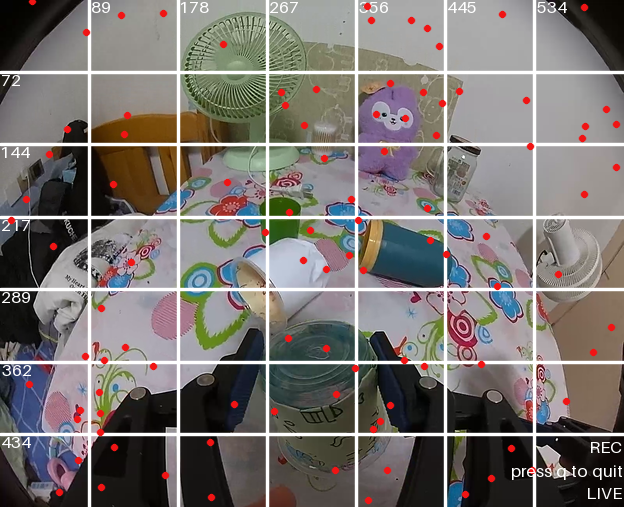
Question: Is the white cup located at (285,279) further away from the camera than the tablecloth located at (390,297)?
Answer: No.

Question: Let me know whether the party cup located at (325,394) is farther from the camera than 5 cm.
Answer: Yes.

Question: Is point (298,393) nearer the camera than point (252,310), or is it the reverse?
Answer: The nearer one is point (298,393).

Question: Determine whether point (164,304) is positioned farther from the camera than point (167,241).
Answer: No.

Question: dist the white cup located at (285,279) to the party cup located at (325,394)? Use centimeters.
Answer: It's about 11.8 cm.

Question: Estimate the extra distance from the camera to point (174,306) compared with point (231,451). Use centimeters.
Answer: Point (174,306) is farther by 8.3 cm.

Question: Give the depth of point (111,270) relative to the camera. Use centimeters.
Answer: The depth is 24.8 cm.

